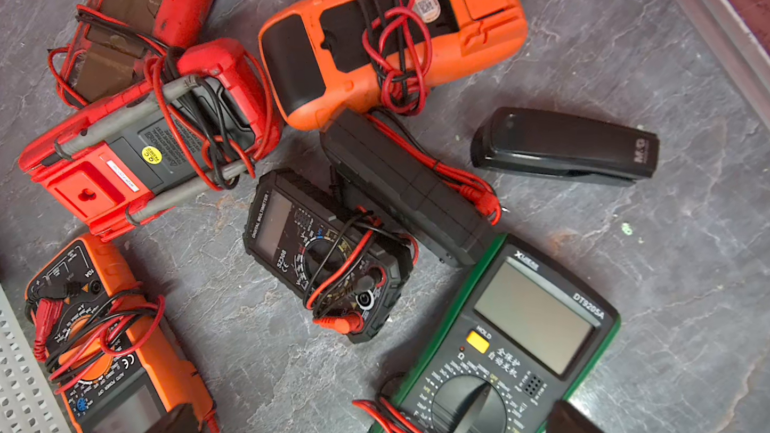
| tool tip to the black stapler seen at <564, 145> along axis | 145 millimetres |
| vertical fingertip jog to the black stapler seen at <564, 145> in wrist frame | Up 31 millimetres |
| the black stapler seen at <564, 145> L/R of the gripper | Right |
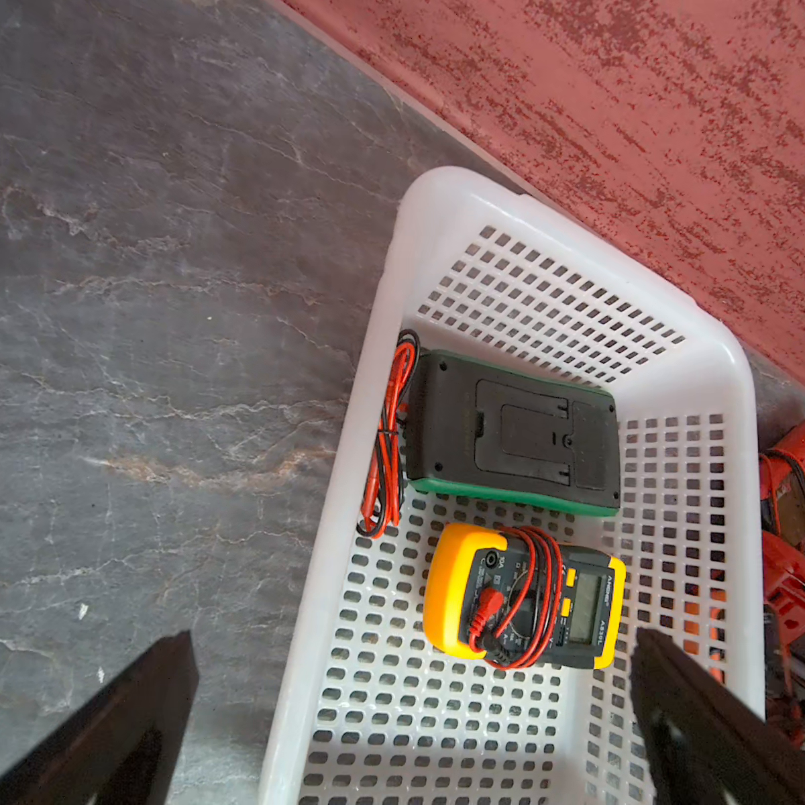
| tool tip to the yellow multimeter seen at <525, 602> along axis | 115 millimetres |
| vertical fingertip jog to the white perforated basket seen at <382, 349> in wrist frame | Up 21 millimetres |
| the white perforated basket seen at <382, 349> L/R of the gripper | Left |
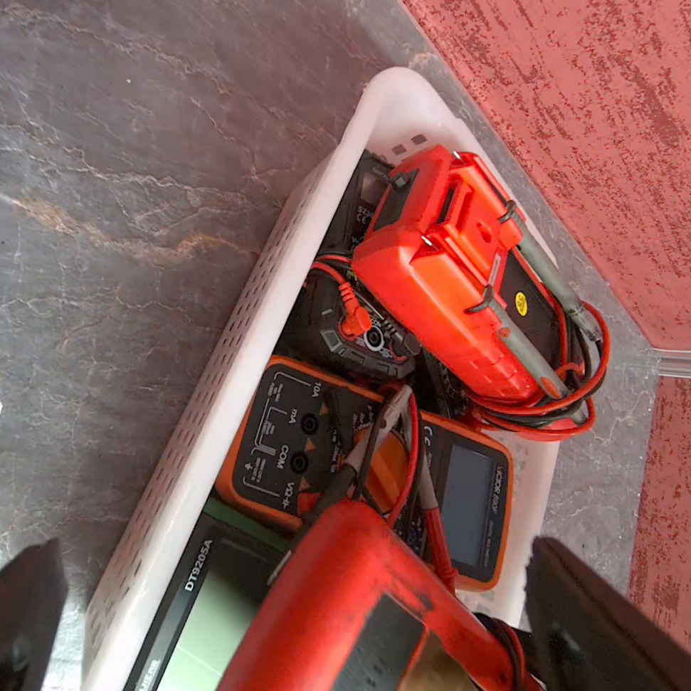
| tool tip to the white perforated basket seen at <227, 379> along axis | 91 millimetres |
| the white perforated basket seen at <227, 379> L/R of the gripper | Left |
